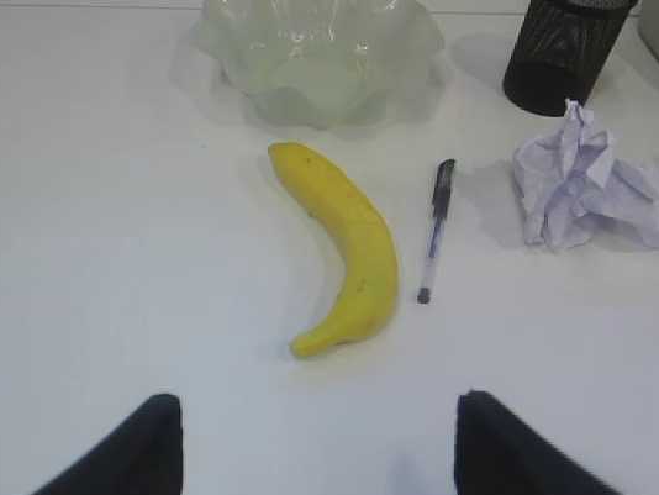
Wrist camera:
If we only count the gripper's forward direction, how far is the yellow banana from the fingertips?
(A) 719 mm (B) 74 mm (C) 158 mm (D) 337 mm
(D)
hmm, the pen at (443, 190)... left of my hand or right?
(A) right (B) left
(A)
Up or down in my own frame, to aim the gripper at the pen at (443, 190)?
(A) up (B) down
(B)
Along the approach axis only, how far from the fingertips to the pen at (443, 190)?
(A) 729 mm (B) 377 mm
(B)
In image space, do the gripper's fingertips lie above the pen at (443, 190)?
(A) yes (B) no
(B)
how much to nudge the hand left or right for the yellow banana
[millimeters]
Right 5 mm
